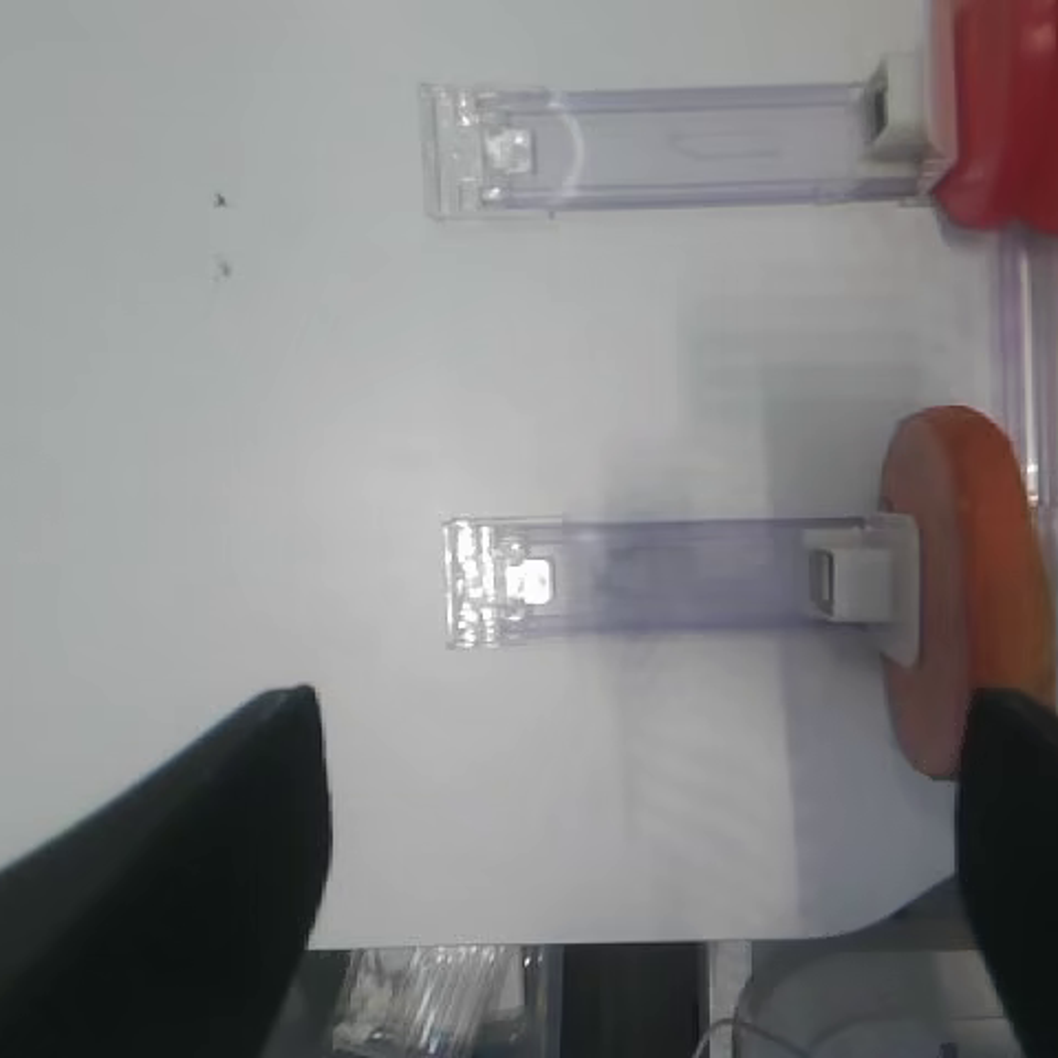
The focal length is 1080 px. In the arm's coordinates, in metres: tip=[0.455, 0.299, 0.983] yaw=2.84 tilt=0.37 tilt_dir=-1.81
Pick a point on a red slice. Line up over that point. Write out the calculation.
Red slice: at (948, 468)
Spot straight below the gripper: (649, 572)
Error right in the image ~ 0.068 m
Error up in the image ~ 0.030 m
Image right, in the arm's axes = (cos(yaw), sin(yaw)) = (cos(2.84), sin(2.84)) = (-0.955, 0.297)
Image up, in the arm's axes = (-sin(yaw), cos(yaw)) = (-0.297, -0.955)
Move = error right * image right + error up * image up = 0.068 * (-0.955, 0.297) + 0.030 * (-0.297, -0.955) = (-0.074, -0.008) m
New position = tip + move = (0.455, 0.299) + (-0.074, -0.008) = (0.381, 0.291) m
Distance to move = sqrt((-0.074)**2 + (-0.008)**2) = 0.074 m
Lined up to begin with (within 0.02 m)? 0.074 >= 0.02, so no
